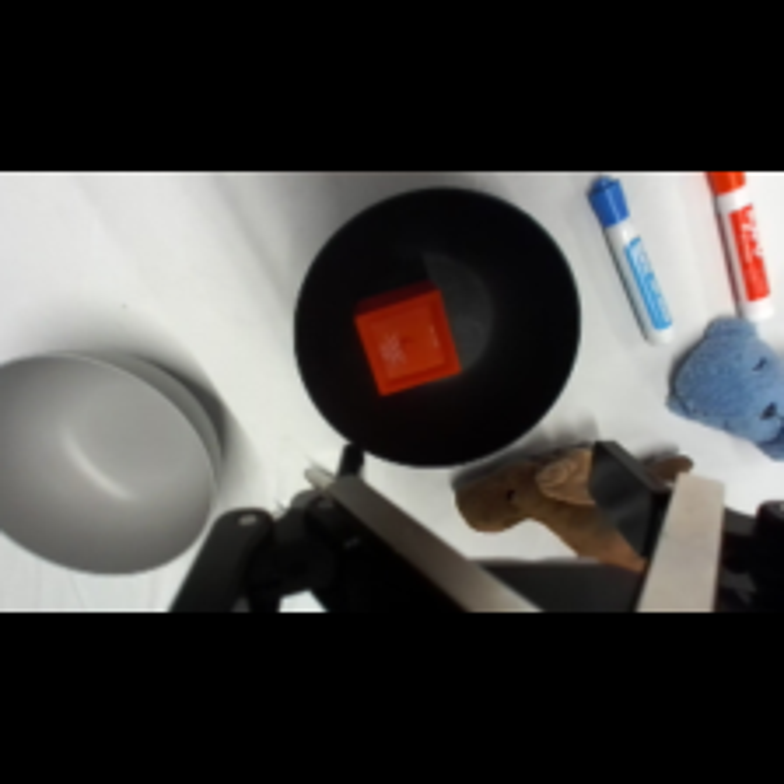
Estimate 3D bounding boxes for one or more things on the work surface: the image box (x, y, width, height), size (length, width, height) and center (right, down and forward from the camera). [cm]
1. black bowl: [294, 189, 287, 280]; [16.8, 16.6, 5.8]; [2.9, -4.0, 28.7] cm

